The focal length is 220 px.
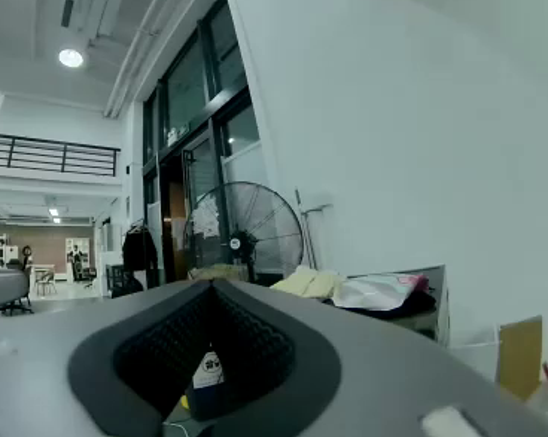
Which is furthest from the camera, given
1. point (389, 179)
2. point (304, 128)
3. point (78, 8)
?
point (78, 8)

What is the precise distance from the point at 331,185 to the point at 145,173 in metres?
3.887

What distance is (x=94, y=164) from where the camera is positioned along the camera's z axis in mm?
3958

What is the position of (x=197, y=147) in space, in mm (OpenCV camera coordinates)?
(-1002, -933, 2763)

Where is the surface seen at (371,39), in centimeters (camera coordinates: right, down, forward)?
(62.1, -96.6, 104.0)

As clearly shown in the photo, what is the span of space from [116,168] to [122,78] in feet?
7.072

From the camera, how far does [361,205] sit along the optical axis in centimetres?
123.9

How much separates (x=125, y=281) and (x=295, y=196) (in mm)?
3733

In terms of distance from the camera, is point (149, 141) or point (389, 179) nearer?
point (389, 179)

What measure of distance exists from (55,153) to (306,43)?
17.438 ft

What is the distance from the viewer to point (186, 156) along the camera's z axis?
113.59 inches

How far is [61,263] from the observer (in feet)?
14.671

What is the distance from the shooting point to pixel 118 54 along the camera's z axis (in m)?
3.199

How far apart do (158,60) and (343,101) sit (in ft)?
12.488

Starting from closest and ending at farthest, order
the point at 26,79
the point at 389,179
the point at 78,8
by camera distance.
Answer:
the point at 389,179 < the point at 78,8 < the point at 26,79

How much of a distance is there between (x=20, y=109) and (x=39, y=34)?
70.87 inches

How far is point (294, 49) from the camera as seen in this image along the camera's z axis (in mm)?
1359

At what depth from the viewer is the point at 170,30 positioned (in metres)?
2.609

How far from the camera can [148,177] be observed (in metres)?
3.945

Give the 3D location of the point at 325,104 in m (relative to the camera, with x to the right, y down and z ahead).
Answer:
(0.340, -0.674, 1.287)

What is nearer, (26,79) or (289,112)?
(289,112)

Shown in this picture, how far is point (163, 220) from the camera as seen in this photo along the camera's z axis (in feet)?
11.019

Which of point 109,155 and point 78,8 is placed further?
point 109,155
